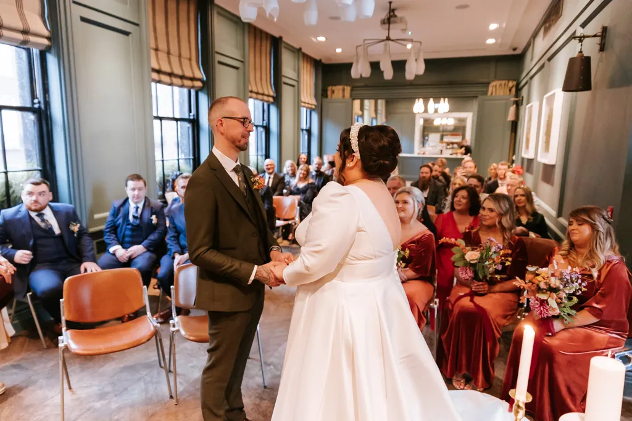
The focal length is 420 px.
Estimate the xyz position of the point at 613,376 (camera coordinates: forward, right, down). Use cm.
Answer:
(80, 56, 31)

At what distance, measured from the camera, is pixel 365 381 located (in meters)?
1.71

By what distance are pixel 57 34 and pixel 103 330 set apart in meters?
2.71

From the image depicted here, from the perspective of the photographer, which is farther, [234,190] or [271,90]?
[271,90]

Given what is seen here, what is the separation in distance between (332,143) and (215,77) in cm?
538

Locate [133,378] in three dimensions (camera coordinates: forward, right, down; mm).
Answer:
(2943, -1264, 1168)

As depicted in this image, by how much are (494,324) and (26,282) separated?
3614mm

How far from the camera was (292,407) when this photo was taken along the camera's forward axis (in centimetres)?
184

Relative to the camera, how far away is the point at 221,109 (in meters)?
2.02

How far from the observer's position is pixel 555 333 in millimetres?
2469

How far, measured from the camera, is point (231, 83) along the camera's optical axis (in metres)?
6.84

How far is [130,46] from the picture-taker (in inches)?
180

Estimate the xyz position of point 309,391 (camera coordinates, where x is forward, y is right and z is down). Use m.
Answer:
(1.75, -0.03, 0.75)

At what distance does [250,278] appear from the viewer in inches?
79.1

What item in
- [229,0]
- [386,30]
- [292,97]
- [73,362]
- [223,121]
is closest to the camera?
[223,121]

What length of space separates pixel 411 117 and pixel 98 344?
15484 mm

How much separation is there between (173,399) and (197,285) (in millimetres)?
1065

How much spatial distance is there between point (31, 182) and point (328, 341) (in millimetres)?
3005

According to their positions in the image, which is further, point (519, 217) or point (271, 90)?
point (271, 90)

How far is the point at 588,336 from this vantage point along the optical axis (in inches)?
94.7

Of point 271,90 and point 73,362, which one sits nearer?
point 73,362

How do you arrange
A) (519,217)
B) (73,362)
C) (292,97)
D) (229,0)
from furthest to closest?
(292,97) > (229,0) > (519,217) > (73,362)

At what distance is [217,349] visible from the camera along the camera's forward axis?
2.16 meters
